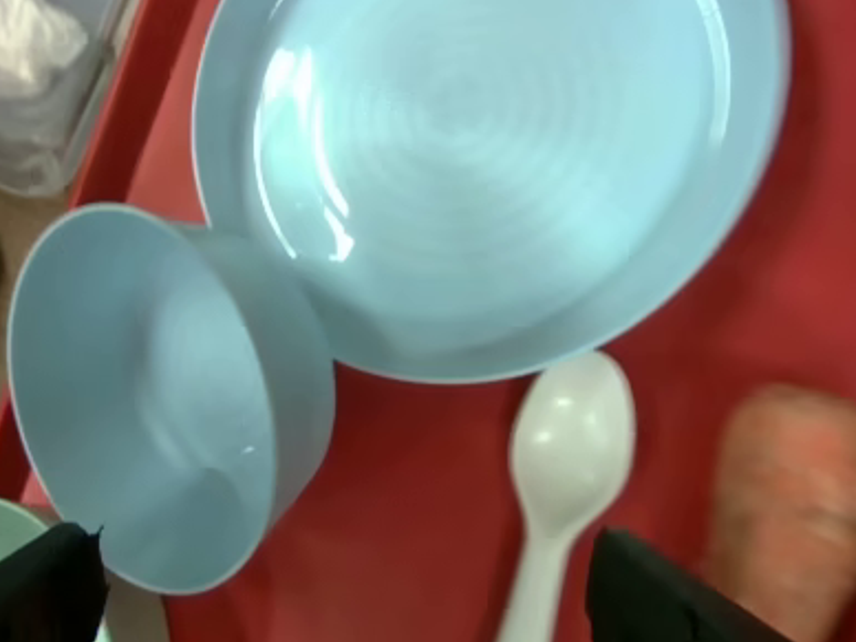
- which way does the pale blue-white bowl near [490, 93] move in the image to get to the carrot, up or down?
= down
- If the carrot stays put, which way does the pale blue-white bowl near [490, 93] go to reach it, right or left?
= right
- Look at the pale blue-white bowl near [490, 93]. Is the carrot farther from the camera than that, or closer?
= closer
